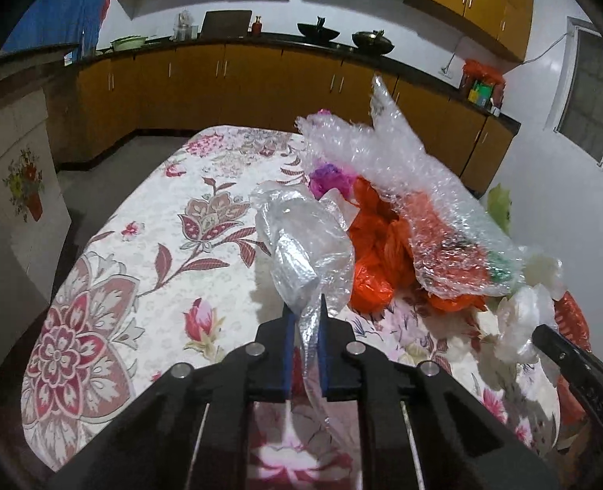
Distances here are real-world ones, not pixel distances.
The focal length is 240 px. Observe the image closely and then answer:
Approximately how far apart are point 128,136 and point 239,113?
0.958m

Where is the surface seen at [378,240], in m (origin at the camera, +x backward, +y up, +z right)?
(-0.209, 0.004, 0.069)

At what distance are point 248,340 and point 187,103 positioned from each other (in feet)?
5.823

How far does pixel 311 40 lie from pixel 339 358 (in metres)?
1.881

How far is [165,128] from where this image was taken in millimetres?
1479

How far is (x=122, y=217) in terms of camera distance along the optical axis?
0.686 ft

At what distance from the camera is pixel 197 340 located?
5.67 inches

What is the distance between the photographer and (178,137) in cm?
154.3

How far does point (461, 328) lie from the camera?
0.184 meters

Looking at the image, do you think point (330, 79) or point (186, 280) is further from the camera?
point (330, 79)

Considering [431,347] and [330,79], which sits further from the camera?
[330,79]

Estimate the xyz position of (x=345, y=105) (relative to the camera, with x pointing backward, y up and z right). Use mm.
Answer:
(-1370, 909, 287)

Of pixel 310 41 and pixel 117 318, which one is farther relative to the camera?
pixel 310 41

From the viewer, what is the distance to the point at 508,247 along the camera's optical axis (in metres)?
0.141

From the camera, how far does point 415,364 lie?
0.506 ft

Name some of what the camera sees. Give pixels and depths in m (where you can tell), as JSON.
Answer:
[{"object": "clear plastic bag", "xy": [306, 246]}, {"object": "purple wad", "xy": [330, 180], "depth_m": 0.272}, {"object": "floral-clothed table", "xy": [149, 270], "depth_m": 0.174}]

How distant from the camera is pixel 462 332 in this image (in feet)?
0.591

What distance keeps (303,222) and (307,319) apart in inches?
1.87
